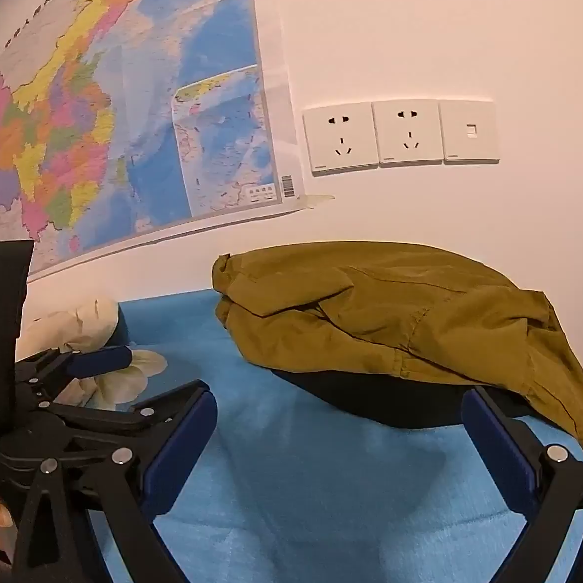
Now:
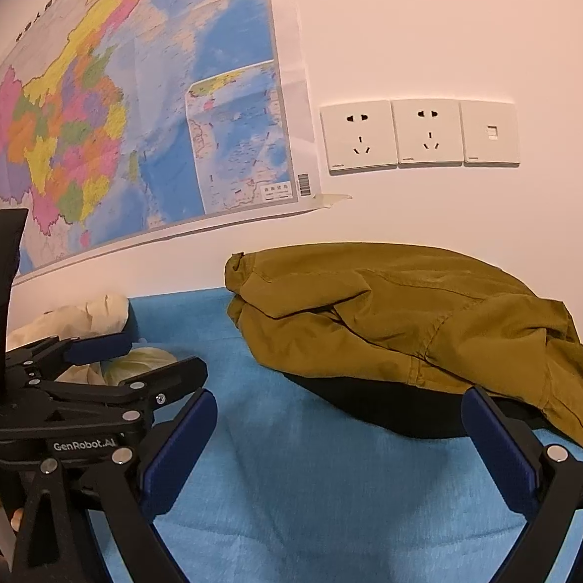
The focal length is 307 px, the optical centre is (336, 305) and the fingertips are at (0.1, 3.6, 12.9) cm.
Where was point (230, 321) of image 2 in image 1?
[219, 321]
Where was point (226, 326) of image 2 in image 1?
[214, 326]
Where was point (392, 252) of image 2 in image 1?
[374, 250]
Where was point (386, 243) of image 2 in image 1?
[368, 241]
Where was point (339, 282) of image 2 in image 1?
[322, 280]
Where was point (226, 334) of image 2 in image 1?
[215, 334]
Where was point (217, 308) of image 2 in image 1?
[205, 309]
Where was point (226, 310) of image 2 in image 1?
[214, 311]
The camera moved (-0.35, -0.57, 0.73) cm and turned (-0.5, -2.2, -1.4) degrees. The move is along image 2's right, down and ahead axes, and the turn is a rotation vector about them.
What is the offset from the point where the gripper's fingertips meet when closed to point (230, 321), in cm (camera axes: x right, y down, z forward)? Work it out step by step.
Same point in image 1: (219, 321)
Lens distortion: small
Corrected for the turn = (219, 321) rotated by (0.5, 2.2, 1.4) degrees = (232, 315)
Shift in y = 315 - 321 = -6 px, too small to triangulate
Estimated depth ≈ 34.8 cm
Right of the camera ≈ -12.5 cm
Down from the camera ≈ 1.8 cm
From the fingertips = (right, down, depth) - fingertips = (-12.5, 1.8, 34.8) - (0.1, 3.6, 12.9) = (-12.6, -1.8, 21.9) cm
Is that point where the fingertips would close? no
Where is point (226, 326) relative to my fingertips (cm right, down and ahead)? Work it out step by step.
Same point in image 1: (214, 326)
Lens distortion: small
Corrected for the turn = (214, 326) rotated by (0.5, 2.2, 1.4) degrees = (227, 320)
Shift in y = 320 - 326 = -6 px, too small to triangulate
Estimated depth ≈ 35.1 cm
Right of the camera ≈ -13.3 cm
Down from the camera ≈ 2.4 cm
From the fingertips = (right, down, depth) - fingertips = (-13.3, 2.4, 35.1) - (0.1, 3.6, 12.9) = (-13.4, -1.2, 22.2) cm
Is that point where the fingertips would close? no
